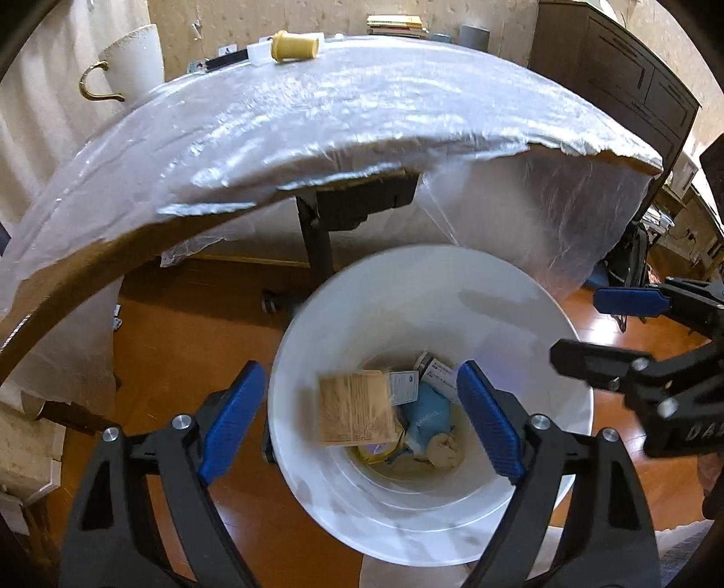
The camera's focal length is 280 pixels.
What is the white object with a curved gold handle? It looks like a white mug or cup.
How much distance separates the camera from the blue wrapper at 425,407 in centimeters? 36.7
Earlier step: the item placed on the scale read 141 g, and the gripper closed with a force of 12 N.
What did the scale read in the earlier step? 141 g
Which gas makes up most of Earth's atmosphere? Nitrogen
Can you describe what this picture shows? A gripper with blue pads is over a round white bin holding a brown box and other small items, beside a table covered in clear plastic.
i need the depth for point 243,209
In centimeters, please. 7.2
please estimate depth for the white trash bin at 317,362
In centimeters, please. 23.9
